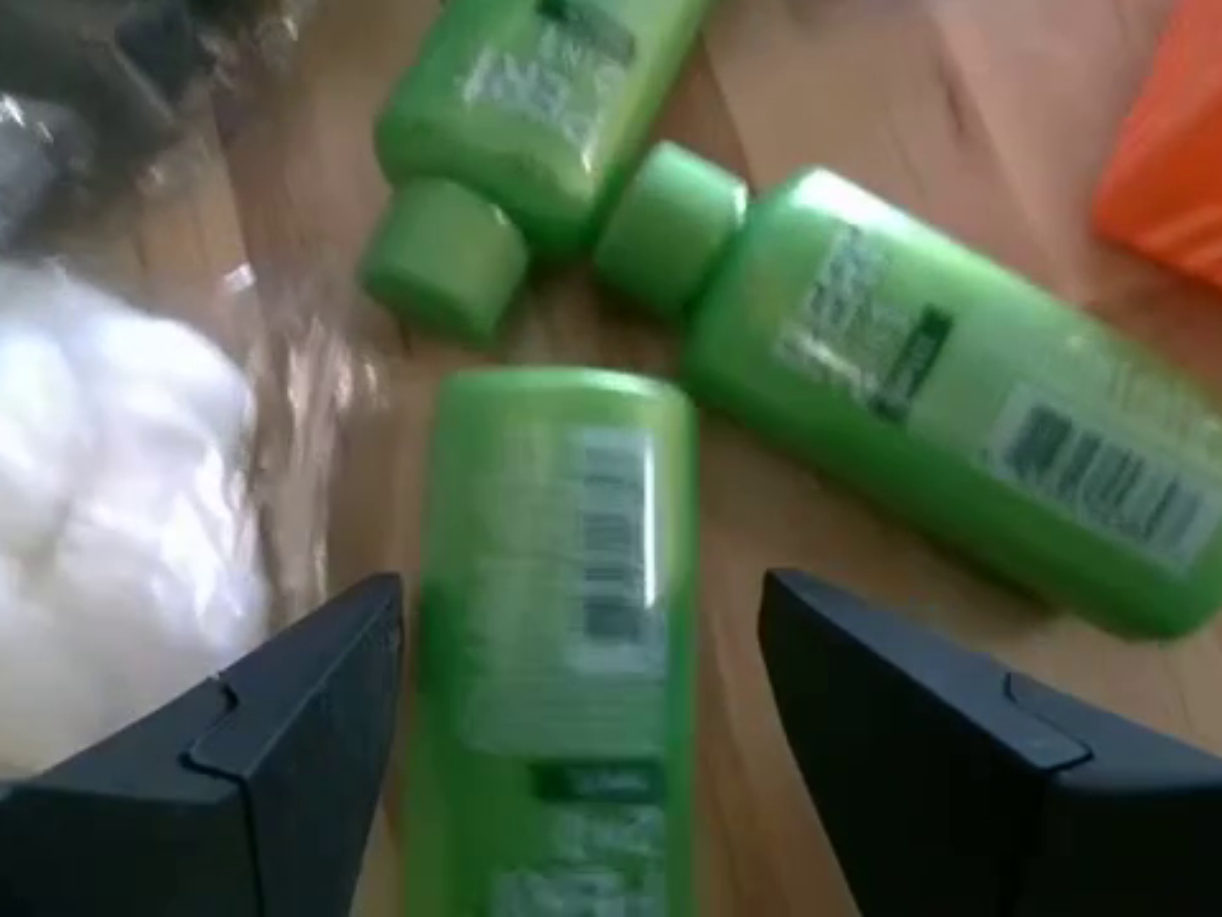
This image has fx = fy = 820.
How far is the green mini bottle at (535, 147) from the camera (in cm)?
12.0
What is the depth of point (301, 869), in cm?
6.8
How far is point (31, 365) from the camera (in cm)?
11.3
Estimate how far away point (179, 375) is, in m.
0.119
